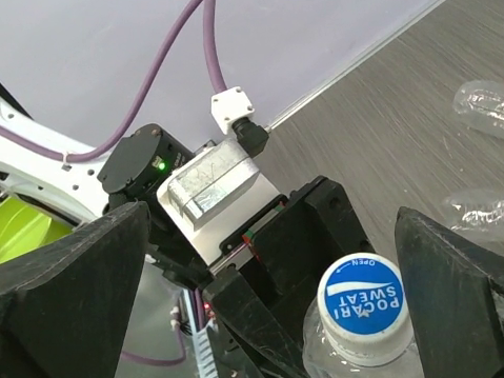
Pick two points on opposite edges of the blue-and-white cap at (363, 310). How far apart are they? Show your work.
True span ~ 3.6 cm
Edges: (349, 254), (377, 365)
Span in the image = sqrt((377 - 349)**2 + (365 - 254)**2) = 114 px
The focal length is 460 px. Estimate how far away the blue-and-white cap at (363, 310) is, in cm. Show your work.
Distance from the camera = focal length * true span / span in the image = 460 * 3.6 / 114 = 14.5 cm
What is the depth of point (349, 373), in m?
0.162
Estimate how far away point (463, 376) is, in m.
0.093
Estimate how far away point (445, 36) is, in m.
0.700
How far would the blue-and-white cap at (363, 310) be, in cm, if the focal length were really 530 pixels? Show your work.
Distance from the camera = focal length * true span / span in the image = 530 * 3.6 / 114 = 16.7 cm
